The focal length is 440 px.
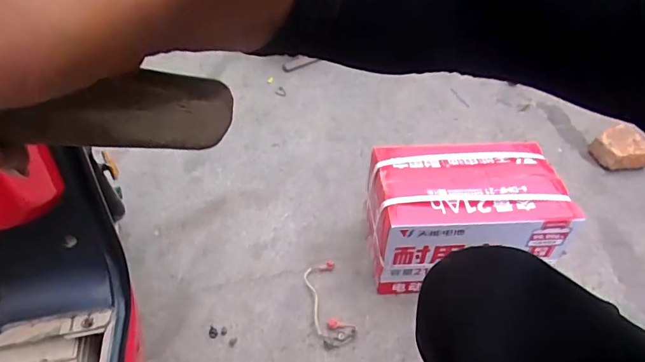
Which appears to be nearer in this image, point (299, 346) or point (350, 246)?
point (299, 346)

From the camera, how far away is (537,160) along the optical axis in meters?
0.780

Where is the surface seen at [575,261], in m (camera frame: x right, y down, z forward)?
(0.508, 0.163, 0.874)

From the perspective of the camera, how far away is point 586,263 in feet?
2.868

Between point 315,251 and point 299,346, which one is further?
point 315,251

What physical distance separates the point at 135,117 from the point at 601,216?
106.1cm

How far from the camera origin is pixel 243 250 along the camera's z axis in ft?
2.975

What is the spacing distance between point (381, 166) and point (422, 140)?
513mm

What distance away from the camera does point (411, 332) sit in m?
0.749

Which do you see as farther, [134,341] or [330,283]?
[330,283]

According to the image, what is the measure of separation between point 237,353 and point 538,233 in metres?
0.536

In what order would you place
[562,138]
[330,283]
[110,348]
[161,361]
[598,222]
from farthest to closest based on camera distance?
[562,138] > [598,222] > [330,283] > [161,361] > [110,348]

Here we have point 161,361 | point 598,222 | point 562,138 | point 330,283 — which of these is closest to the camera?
point 161,361

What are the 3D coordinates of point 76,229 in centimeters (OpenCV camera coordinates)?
(-23.6, 4.7, 41.8)

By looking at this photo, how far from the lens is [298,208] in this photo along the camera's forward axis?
947 millimetres

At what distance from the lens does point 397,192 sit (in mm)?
718

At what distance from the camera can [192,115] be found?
0.583 feet

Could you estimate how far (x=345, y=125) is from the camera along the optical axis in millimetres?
1206

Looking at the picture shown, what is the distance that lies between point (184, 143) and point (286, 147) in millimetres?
957

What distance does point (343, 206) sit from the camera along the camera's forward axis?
3.132 ft

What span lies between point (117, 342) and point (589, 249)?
0.893 m

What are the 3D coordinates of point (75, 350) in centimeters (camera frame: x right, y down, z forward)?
(-23.6, 16.3, 41.6)

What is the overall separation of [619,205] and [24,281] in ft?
3.668
